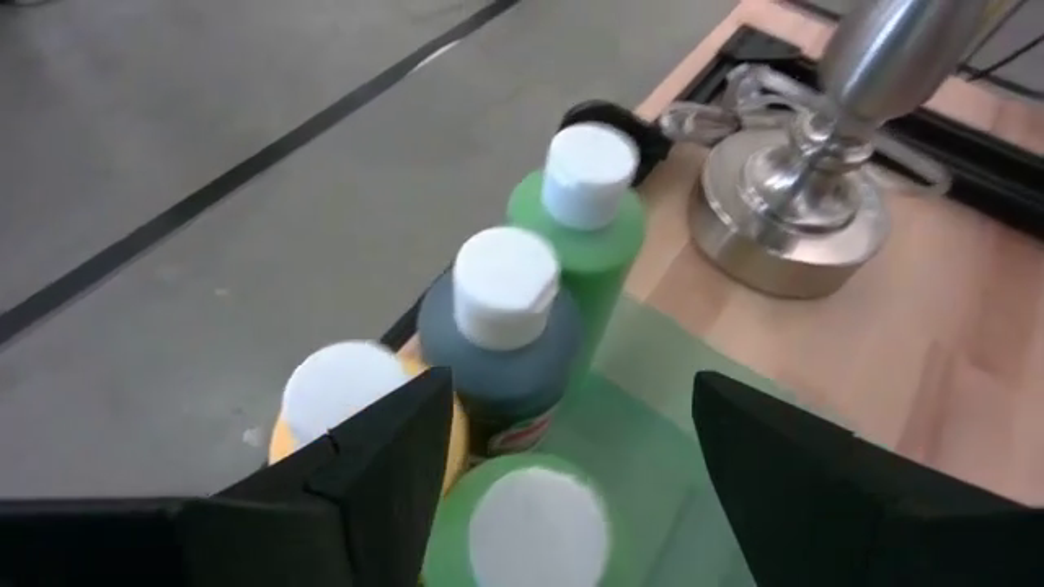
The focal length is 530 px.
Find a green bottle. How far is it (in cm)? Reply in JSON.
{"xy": [575, 203], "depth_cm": 16.3}
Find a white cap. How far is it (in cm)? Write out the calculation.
Location: (592, 154)
Opposite edges: (570, 225), (604, 124)
Span in pixels = √((604 − 570)² + (225 − 124)²) = 107 px
Actual span ≈ 3.3 cm
Distance = focal length × actual span ÷ span in pixels = 530 × 3.3 ÷ 107 = 16.3 cm
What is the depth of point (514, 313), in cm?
13.2
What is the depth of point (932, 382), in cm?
31.9
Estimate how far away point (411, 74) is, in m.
1.828
